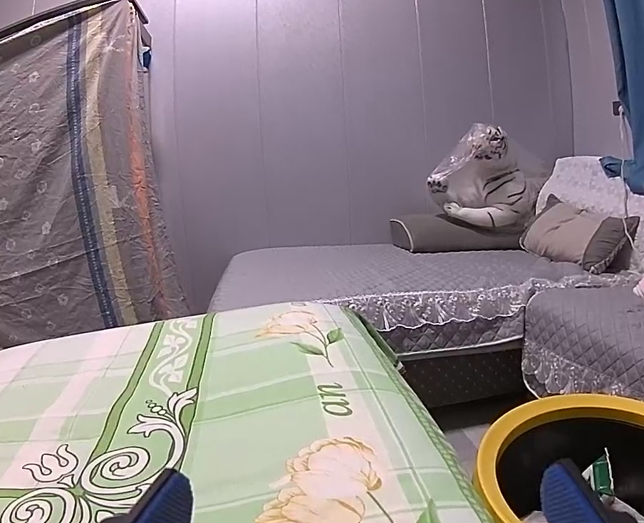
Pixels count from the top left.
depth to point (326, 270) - 160 centimeters
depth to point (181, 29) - 187 centimeters
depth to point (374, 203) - 216 centimeters
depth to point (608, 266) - 143 centimeters
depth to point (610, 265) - 143 centimeters
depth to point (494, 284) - 131 centimeters
